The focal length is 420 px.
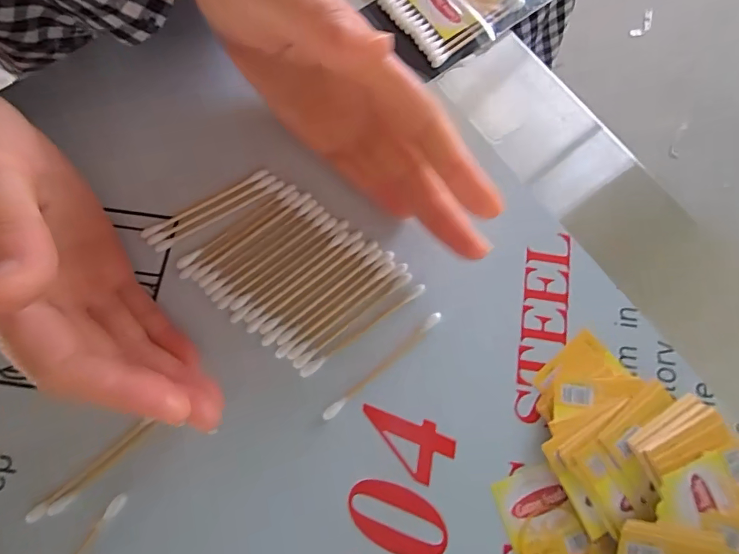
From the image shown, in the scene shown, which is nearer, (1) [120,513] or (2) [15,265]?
(2) [15,265]

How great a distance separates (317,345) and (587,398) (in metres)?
0.13

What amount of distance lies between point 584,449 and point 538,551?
48 millimetres

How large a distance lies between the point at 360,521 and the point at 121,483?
0.346 ft

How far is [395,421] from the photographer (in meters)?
0.19

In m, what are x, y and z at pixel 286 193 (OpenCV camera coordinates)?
(-0.043, -0.043, 0.213)

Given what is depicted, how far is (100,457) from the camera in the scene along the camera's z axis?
178mm

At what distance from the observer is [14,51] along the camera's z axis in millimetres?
205

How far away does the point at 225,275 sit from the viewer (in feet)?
0.66

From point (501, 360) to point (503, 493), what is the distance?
0.06 metres

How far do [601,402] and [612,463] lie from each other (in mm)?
25

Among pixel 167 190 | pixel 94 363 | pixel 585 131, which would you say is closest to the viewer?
pixel 94 363

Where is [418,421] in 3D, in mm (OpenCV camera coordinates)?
(22, 67, 195)

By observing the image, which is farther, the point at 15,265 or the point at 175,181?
the point at 175,181

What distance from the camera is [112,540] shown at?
0.17 metres

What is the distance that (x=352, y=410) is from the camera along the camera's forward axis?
0.631 feet

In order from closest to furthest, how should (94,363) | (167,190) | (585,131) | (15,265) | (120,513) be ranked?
(15,265)
(94,363)
(120,513)
(585,131)
(167,190)

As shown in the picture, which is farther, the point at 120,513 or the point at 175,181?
the point at 175,181

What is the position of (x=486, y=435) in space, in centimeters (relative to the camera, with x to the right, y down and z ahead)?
(5.3, 7.3, 19.5)

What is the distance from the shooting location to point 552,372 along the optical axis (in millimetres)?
202

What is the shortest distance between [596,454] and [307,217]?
0.562ft

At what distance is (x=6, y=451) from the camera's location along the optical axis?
178mm

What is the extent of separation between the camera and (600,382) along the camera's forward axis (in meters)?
0.20
